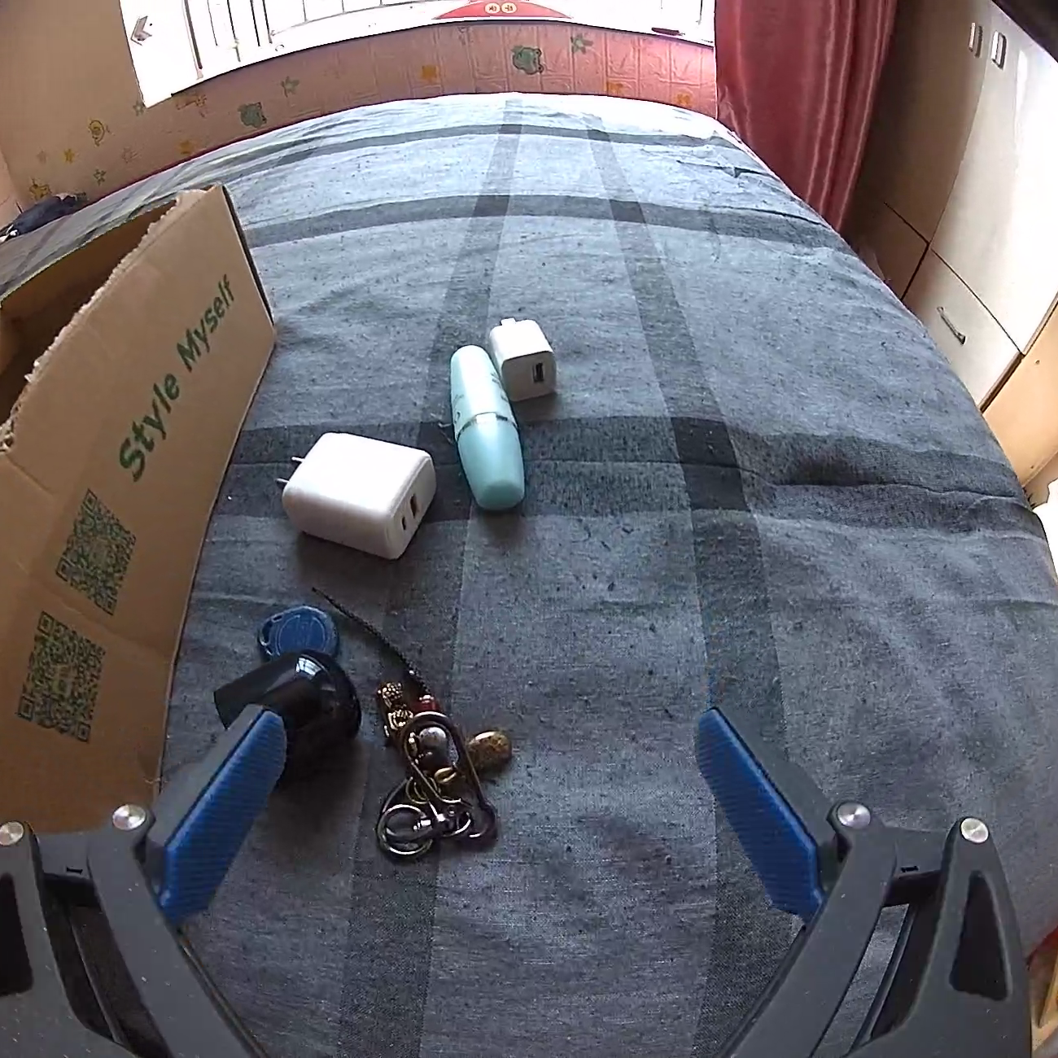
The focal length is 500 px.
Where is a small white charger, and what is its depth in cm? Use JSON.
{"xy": [365, 494], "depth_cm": 17.9}
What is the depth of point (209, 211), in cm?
16.9
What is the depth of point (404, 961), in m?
0.12
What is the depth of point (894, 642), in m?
0.15
